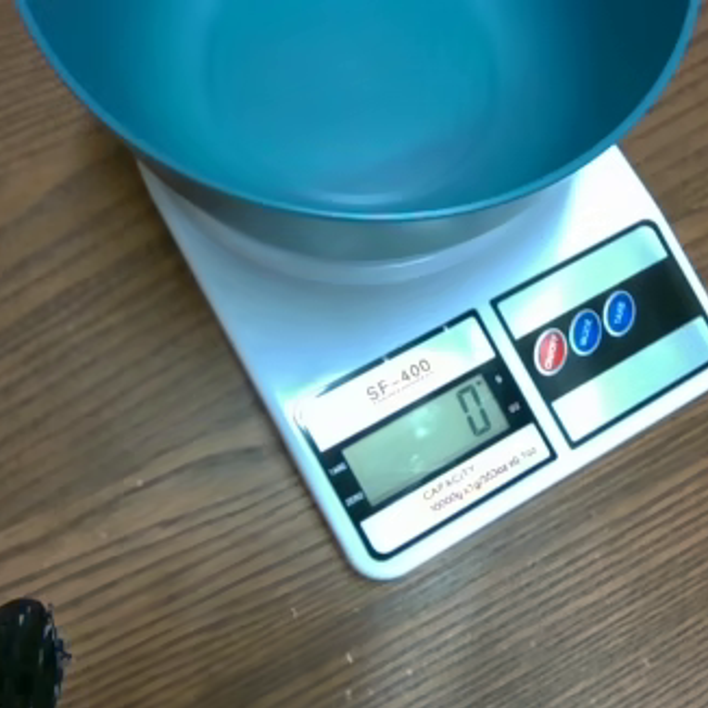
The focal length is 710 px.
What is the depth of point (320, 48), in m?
0.228
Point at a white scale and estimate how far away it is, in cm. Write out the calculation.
Location: (461, 368)
Edge pixels: (255, 383), (637, 178)
Size in pixels = √((637 − 255)² + (383 − 178)²) = 434 px
True size ≈ 15.0 cm
Distance from the camera = focal length × true size / size in pixels = 710 × 15.0 / 434 = 24.5 cm
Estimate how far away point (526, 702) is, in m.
0.226
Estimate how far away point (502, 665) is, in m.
0.228
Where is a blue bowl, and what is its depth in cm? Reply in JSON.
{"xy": [342, 109], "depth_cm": 22.5}
